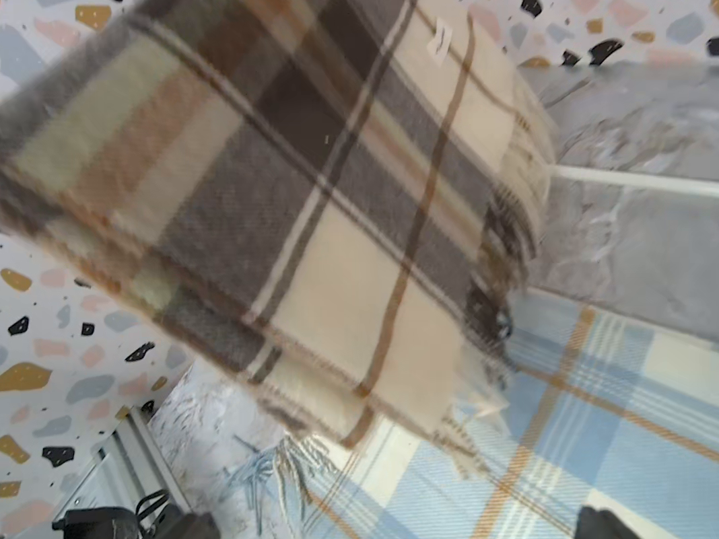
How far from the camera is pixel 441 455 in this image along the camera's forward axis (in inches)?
16.01

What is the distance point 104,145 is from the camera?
0.169 meters

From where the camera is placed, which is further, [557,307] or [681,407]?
[557,307]

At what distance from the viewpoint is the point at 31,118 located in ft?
0.527

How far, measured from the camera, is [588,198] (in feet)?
1.561

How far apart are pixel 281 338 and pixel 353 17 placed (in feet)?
0.617

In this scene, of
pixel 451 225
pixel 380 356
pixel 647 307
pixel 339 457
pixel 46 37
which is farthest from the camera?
pixel 46 37

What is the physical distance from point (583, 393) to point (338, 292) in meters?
0.261

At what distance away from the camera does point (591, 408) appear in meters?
0.356

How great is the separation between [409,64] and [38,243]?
0.749 feet

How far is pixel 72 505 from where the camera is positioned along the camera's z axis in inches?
27.39

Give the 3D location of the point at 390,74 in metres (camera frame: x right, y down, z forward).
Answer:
(0.021, -0.113, 0.283)

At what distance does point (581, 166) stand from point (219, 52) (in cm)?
44.0

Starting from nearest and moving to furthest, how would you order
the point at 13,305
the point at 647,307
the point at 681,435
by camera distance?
the point at 681,435, the point at 647,307, the point at 13,305

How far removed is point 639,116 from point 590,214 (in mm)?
140

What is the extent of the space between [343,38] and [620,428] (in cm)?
33.0

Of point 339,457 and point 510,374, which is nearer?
point 510,374

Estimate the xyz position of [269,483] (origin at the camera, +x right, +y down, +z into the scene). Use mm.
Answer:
(-95, 216, 497)

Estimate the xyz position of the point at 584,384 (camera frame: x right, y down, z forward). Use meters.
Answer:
(0.192, 0.092, 0.368)

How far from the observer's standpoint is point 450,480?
0.391 metres

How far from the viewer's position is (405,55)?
297mm

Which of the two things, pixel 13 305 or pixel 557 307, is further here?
pixel 13 305

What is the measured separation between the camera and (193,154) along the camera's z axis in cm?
18.8
